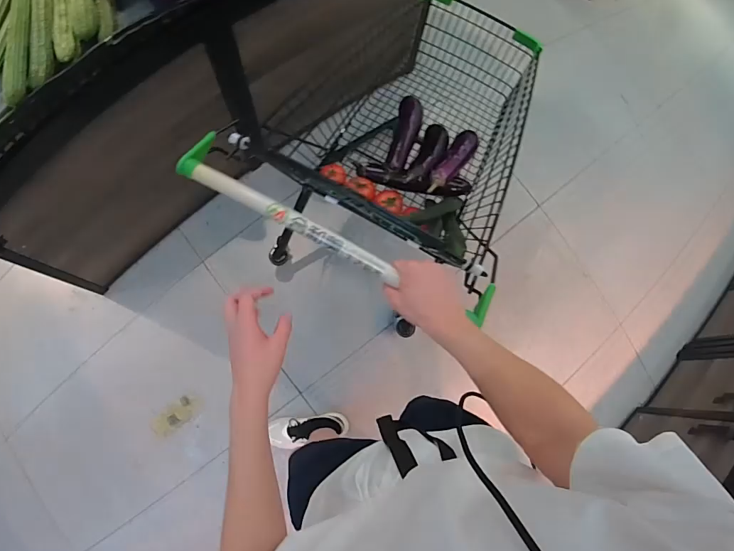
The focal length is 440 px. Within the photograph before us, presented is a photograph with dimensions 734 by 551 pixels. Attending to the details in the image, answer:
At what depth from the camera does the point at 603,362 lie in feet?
5.04

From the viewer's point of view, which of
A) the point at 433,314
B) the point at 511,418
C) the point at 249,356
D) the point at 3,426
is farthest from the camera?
the point at 3,426

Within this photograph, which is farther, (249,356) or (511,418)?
(249,356)

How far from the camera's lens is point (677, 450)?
0.27 m

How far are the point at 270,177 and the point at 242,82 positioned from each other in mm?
454

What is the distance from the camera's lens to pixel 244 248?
1491 millimetres

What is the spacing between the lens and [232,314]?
0.55 metres

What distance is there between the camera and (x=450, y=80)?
1.21 meters

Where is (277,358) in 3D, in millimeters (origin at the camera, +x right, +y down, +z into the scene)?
(-110, 101, 526)

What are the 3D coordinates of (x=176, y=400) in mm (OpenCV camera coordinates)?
(-669, 428, 1393)

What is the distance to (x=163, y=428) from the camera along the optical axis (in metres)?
1.37

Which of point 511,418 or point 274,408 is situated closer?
point 511,418

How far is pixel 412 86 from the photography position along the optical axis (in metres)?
1.22

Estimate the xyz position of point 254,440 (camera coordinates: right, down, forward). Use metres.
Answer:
(-0.127, 0.186, 0.462)

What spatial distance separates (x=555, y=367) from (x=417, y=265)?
1.16 metres

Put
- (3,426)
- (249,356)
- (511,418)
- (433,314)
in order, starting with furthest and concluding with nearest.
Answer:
(3,426)
(433,314)
(249,356)
(511,418)

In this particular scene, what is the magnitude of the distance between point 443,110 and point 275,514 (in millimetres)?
1137

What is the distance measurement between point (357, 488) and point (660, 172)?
1.99 metres

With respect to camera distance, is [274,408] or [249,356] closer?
[249,356]

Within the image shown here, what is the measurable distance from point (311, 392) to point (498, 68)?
118.0cm

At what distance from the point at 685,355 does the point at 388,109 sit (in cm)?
157.2

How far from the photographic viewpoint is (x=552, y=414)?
0.42 metres

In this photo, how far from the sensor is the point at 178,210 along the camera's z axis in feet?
4.68
